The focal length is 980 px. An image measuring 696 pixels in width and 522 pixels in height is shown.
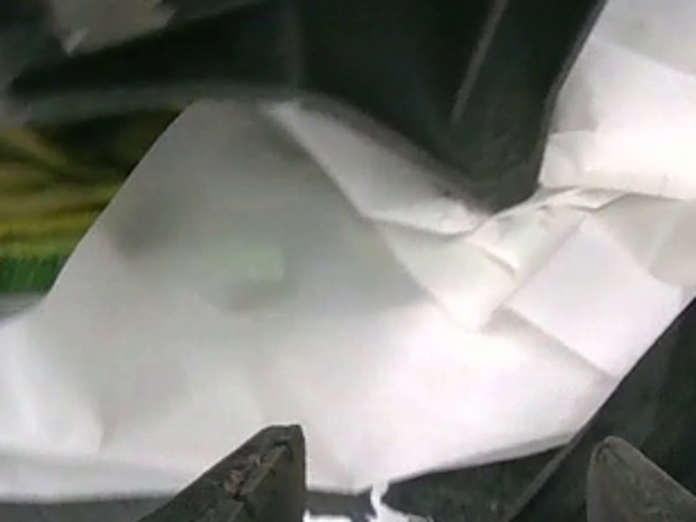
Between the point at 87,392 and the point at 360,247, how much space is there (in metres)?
0.065

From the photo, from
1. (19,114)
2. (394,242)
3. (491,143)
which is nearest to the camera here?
(19,114)

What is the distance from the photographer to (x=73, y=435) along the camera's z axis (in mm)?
163

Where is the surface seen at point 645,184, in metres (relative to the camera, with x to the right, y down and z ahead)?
(0.057, -0.015, 0.183)

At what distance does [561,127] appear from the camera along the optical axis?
19.1 cm

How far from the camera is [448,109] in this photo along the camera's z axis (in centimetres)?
16.8

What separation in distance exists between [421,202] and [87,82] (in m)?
0.093

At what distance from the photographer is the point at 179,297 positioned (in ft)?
0.630

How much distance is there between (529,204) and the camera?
19.9cm

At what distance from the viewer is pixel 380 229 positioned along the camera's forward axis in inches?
8.00

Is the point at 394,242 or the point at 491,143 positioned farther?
the point at 394,242

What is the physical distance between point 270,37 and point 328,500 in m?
0.125

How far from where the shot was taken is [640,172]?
7.18 inches

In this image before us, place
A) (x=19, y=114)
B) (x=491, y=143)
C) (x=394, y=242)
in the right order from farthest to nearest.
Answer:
(x=394, y=242), (x=491, y=143), (x=19, y=114)

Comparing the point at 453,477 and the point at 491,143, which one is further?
the point at 453,477

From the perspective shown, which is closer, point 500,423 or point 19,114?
point 19,114

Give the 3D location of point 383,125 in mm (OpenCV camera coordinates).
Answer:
(6, -21, 159)

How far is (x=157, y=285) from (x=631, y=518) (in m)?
0.111

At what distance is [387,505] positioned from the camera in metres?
0.219

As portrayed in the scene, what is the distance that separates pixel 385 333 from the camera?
200 millimetres

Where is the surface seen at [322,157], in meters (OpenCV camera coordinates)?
(-0.004, -0.020, 0.193)

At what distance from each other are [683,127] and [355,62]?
70 millimetres

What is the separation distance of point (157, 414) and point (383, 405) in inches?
1.74
